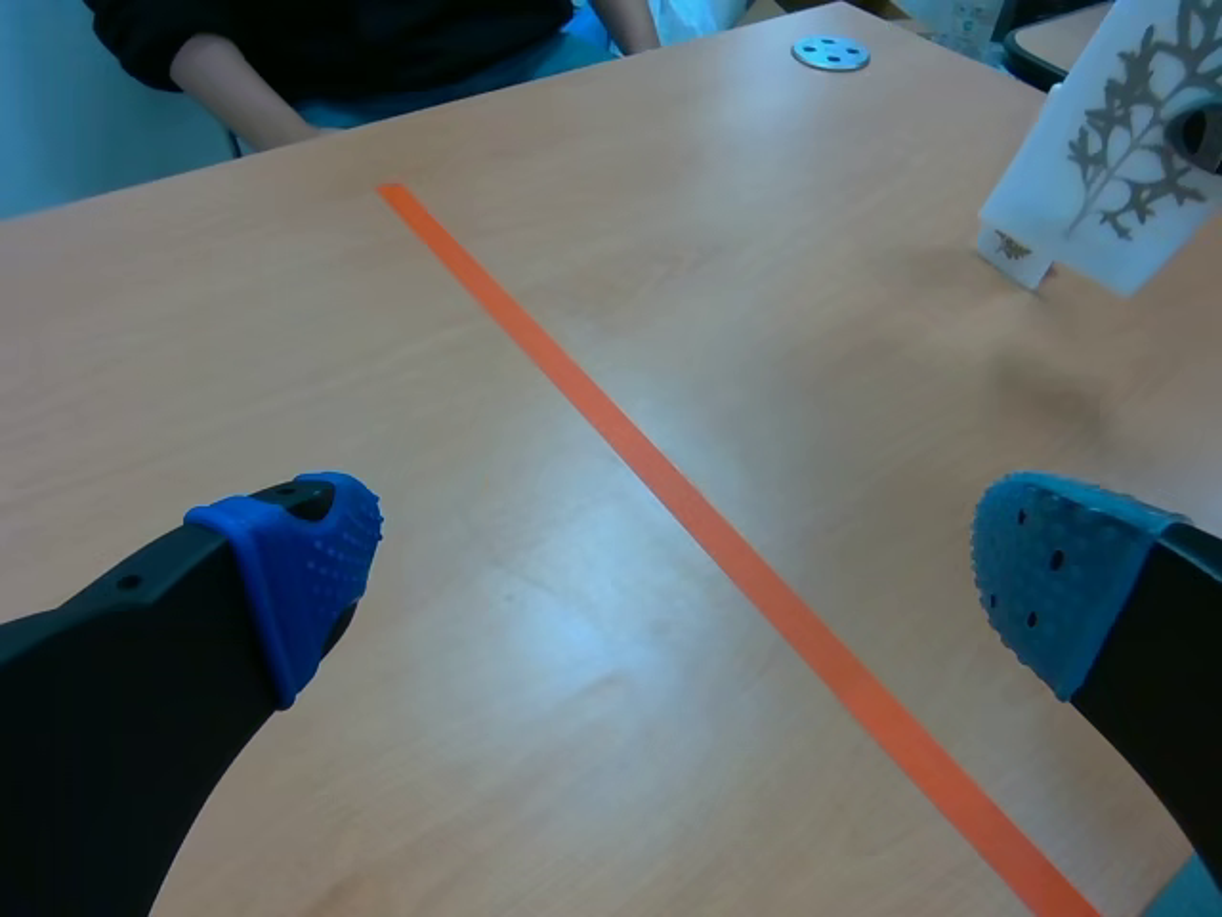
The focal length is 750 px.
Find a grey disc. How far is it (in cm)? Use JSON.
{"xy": [829, 54], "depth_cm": 74.0}
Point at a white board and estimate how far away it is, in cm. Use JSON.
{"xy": [1127, 144], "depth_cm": 36.3}
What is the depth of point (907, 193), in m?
0.58
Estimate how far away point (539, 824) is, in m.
0.28
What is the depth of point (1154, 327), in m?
0.49
